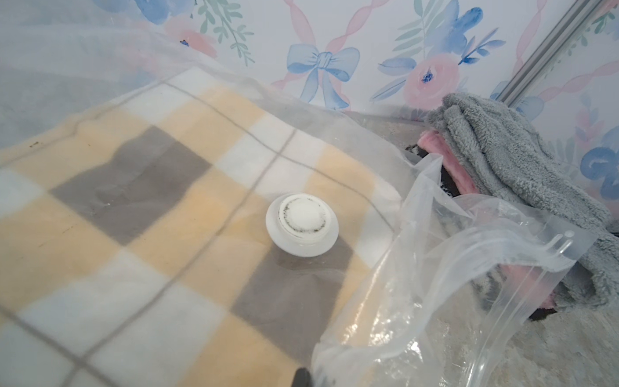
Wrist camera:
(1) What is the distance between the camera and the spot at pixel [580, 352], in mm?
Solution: It's roughly 412mm from the lens.
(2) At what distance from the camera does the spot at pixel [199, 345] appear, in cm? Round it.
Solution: Around 15cm.
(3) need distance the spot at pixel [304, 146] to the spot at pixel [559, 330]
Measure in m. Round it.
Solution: My estimate is 0.47m.
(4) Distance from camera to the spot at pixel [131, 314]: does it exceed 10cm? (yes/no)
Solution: Yes.
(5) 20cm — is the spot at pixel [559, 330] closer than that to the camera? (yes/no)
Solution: No.
